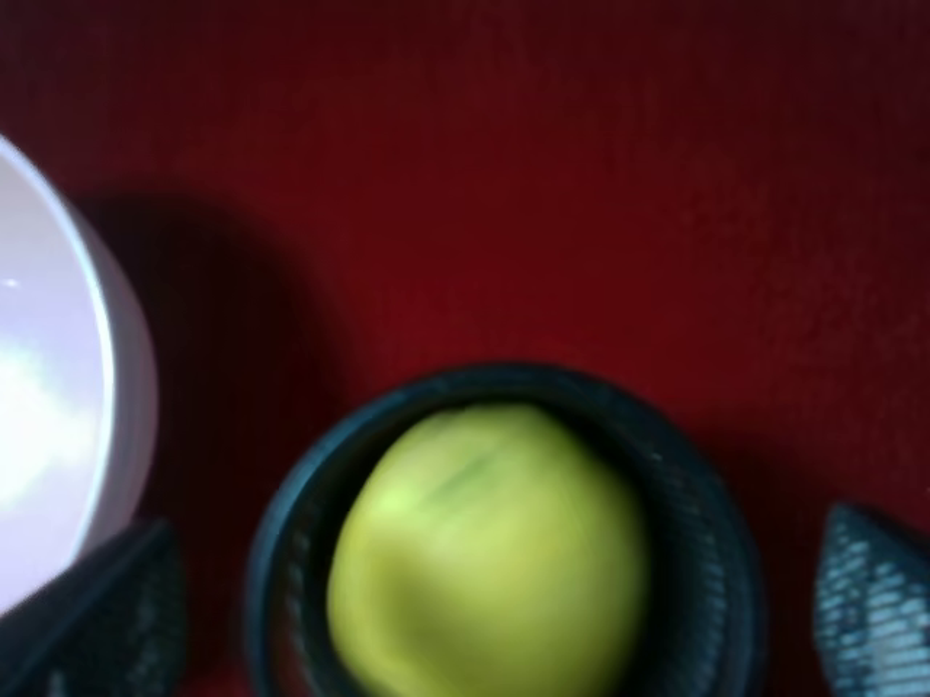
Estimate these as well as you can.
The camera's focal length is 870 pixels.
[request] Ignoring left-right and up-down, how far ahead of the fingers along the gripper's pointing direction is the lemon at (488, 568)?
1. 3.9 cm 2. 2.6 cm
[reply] 2
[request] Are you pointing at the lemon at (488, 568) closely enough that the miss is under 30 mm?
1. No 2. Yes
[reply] 2
